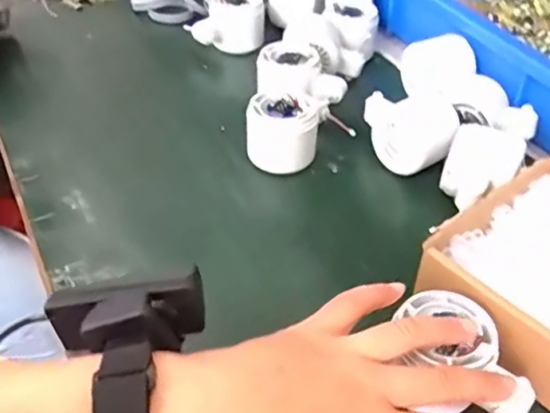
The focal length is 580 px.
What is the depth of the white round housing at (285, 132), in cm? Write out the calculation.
Endpoints: (284, 93), (284, 175)
Actual size ≈ 7.0 cm
Size in pixels = 175 - 93 = 82 px
Distance = focal length × actual size / size in pixels = 580 × 7.0 / 82 = 49.5 cm
